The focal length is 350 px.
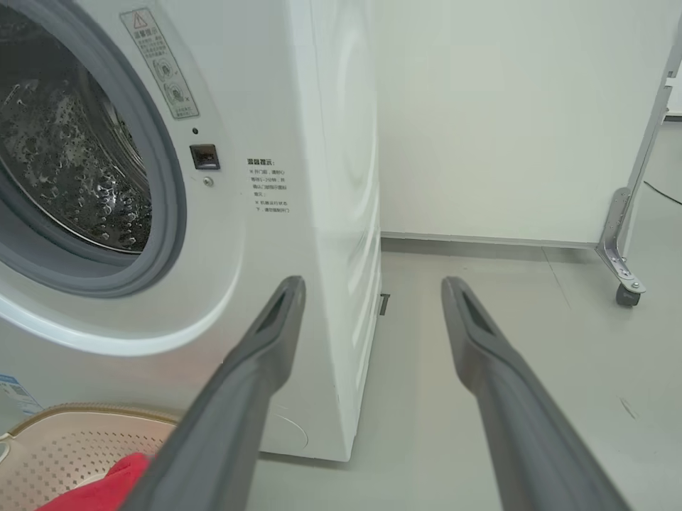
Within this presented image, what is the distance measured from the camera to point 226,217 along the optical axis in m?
0.322

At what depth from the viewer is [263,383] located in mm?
71

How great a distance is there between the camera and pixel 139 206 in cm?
69.3

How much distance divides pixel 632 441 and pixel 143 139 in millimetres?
770

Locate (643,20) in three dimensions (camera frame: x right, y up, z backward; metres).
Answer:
(0.574, 0.448, -0.597)

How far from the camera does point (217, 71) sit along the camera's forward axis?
239 millimetres

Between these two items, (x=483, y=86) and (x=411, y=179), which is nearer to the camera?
(x=483, y=86)

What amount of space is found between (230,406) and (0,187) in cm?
55.7

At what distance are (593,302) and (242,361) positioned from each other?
955mm

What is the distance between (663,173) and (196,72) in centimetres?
199.6

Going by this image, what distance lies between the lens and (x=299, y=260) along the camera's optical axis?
1.027 ft

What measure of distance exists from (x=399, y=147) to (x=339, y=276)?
0.567m

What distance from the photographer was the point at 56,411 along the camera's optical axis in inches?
18.39

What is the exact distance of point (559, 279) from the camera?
0.872 m

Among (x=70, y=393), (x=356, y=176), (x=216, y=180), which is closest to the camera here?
(x=216, y=180)

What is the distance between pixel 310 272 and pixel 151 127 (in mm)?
177

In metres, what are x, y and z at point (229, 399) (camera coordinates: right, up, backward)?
(-0.020, -0.026, -0.063)

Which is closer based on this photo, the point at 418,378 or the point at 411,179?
the point at 418,378

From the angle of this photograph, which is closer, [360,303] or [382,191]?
[360,303]

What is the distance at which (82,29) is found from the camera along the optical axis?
254 millimetres

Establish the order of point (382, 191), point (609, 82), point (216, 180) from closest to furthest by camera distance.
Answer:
point (216, 180), point (609, 82), point (382, 191)

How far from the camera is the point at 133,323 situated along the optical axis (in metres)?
0.431

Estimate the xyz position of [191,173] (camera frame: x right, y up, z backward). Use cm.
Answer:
(-13.0, 7.2, -30.8)
